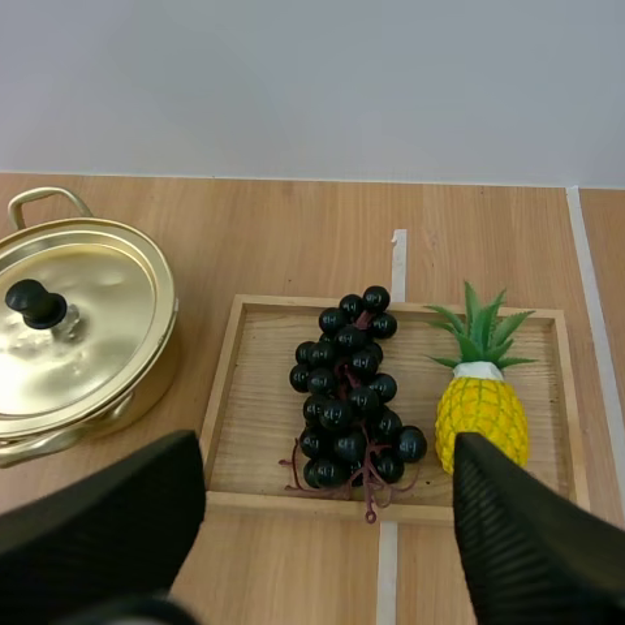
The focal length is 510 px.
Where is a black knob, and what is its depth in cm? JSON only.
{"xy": [41, 306], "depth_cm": 32.0}
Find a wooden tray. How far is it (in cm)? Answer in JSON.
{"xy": [253, 419], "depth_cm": 37.1}
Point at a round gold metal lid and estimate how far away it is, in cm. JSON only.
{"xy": [35, 378], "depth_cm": 31.9}
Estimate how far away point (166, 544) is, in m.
0.10
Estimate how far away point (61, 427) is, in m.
0.29
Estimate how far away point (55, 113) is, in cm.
44.2
